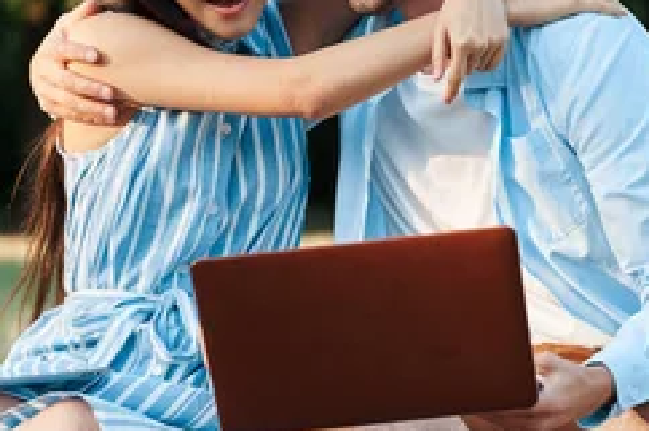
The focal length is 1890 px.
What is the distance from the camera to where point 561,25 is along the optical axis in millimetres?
3587

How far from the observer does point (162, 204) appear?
143 inches

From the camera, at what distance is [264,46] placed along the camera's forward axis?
3829 millimetres

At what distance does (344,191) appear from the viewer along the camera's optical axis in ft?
12.9

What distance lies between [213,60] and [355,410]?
0.86m

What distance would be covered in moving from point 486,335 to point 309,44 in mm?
1262

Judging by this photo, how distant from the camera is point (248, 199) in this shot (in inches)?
145

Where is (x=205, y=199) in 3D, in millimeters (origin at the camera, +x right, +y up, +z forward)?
(-229, 31, 3625)

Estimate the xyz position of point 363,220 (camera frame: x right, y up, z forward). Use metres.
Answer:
(0.08, -0.01, 3.88)

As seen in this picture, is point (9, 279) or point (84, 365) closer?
point (84, 365)

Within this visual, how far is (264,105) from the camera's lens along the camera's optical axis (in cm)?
350

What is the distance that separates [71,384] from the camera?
3.51 metres

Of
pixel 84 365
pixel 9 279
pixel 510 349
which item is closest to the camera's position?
pixel 510 349

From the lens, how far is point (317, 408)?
2961 millimetres

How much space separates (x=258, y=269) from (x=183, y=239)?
2.61 ft

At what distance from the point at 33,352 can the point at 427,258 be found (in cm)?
110

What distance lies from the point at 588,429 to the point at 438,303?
68cm

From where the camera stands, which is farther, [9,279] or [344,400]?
[9,279]

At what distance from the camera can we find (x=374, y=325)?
9.42 ft

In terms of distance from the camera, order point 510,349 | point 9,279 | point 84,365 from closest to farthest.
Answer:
point 510,349
point 84,365
point 9,279

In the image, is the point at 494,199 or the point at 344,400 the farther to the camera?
the point at 494,199

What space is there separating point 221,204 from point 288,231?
0.19 m

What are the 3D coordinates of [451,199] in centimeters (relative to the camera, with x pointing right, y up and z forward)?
(25, 3, 378)
